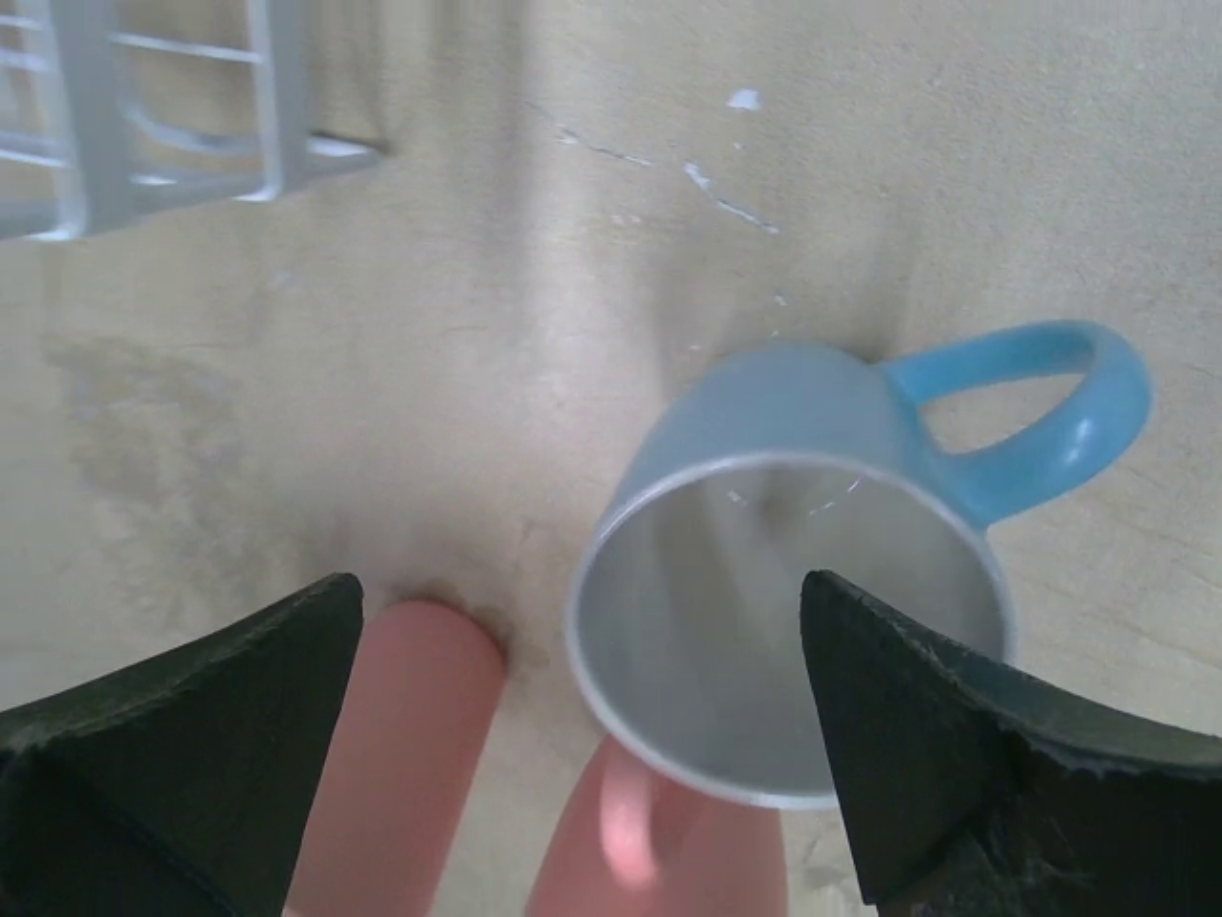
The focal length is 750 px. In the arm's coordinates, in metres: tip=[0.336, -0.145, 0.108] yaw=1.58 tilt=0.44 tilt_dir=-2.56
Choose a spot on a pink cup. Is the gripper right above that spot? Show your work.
Pink cup: at (646, 845)
Going straight down, the gripper lands at: (579, 590)
Error right in the picture ≈ 0.012 m
Error up in the picture ≈ -0.090 m
Picture right, in the arm's axes = (cos(yaw), sin(yaw)) = (cos(1.58), sin(1.58)) = (-0.009, 1.000)
Picture up, in the arm's axes = (-sin(yaw), cos(yaw)) = (-1.000, -0.009)
Move = error right × picture right + error up × picture up = 0.012 × (-0.009, 1.000) + (-0.090) × (-1.000, -0.009) = (0.090, 0.013) m
Goal = tip + move = (0.336, -0.145) + (0.090, 0.013) = (0.426, -0.132) m
Length of the move = √(0.090² + 0.013²) = 0.091 m
Lined up (within 0.02 m)? 0.091 ≥ 0.02, so no
